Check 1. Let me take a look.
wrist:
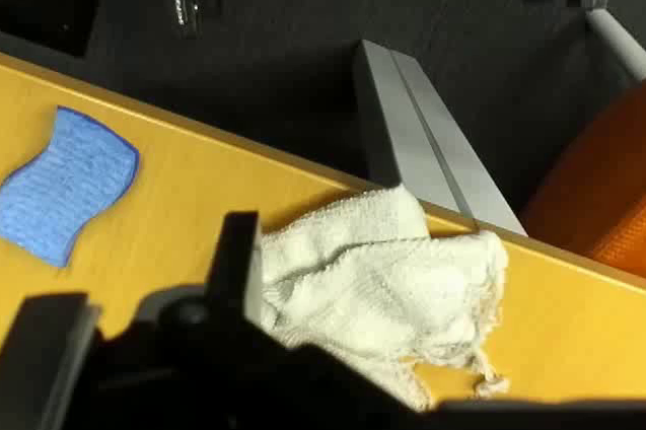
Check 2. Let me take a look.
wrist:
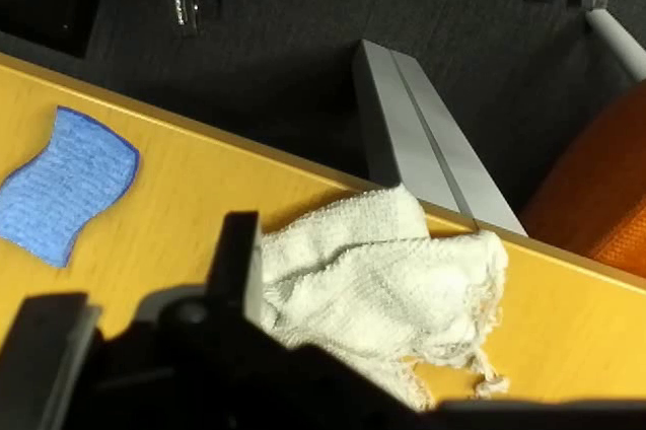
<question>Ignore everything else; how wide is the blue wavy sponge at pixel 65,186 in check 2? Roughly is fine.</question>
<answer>~60 millimeters</answer>
